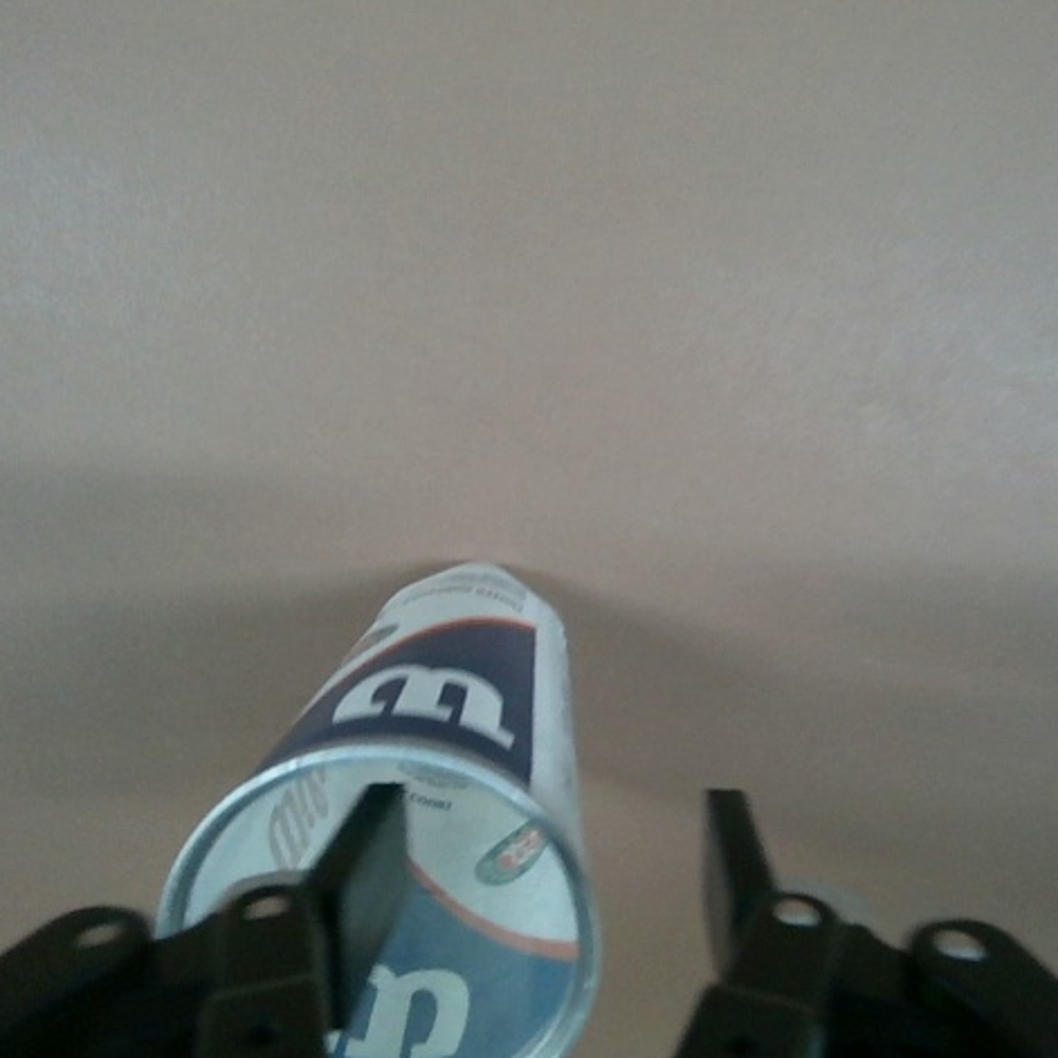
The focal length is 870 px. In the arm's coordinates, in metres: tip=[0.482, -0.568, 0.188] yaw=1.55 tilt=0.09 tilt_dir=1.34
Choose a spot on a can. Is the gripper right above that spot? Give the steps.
Can: at (450, 699)
Spot straight below the gripper: (554, 864)
Gap right in the image ≈ -0.020 m
Gap up in the image ≈ 0.028 m
Image right, in the arm's axes = (cos(yaw), sin(yaw)) = (cos(1.55), sin(1.55)) = (0.021, 1.000)
Image up, in the arm's axes = (-sin(yaw), cos(yaw)) = (-1.000, 0.021)
Move = gap right × image right + gap up × image up = -0.020 × (0.021, 1.000) + 0.028 × (-1.000, 0.021) = (-0.028, -0.019) m
New position = tip + move = (0.482, -0.568) + (-0.028, -0.019) = (0.454, -0.587) m
Distance to move = √((-0.028)² + (-0.019)²) = 0.034 m
Lined up (within 0.02 m)? 0.034 ≥ 0.02, so no
